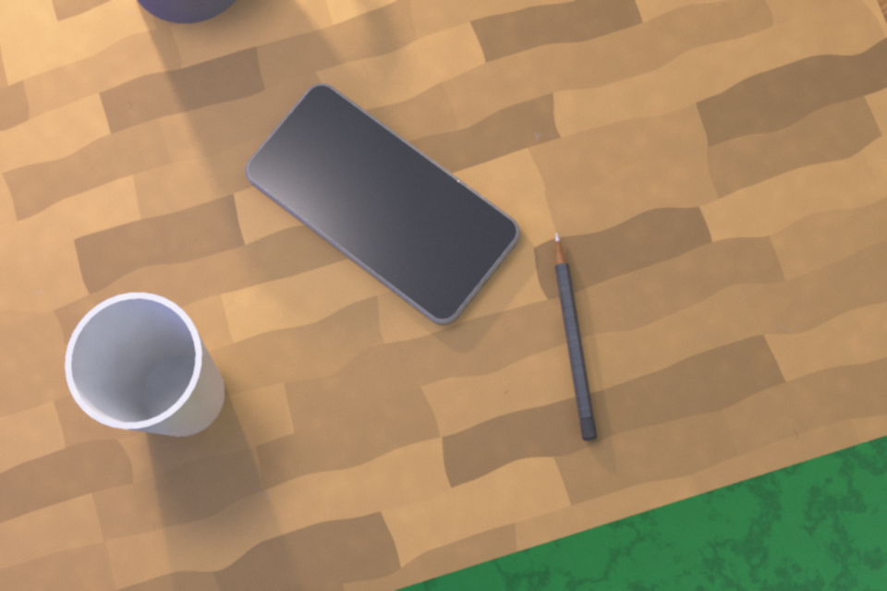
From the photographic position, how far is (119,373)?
76.7 centimetres

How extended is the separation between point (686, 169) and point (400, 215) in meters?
0.164

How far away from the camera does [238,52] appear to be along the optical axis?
2.785 ft

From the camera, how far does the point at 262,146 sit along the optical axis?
0.825 m

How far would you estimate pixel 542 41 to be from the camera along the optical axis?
32.93 inches

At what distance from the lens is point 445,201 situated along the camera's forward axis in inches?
31.83

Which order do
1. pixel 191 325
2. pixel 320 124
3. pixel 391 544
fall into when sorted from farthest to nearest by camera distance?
pixel 320 124 > pixel 391 544 > pixel 191 325

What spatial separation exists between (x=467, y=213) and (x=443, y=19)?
0.123 metres

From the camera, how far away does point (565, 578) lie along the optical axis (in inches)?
56.56

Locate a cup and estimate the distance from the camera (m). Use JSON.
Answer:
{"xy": [143, 367], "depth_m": 0.791}

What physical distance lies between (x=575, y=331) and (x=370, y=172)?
0.487 ft

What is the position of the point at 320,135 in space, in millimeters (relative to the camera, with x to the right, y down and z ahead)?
(-71, -92, 824)

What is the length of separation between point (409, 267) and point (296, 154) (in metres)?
0.095

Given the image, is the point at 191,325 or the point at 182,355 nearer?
the point at 191,325

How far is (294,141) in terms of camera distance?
0.824 metres

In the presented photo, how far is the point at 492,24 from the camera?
84.1 cm

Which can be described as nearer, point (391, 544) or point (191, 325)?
point (191, 325)

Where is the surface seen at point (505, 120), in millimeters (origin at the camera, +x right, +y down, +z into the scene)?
(36, -101, 826)
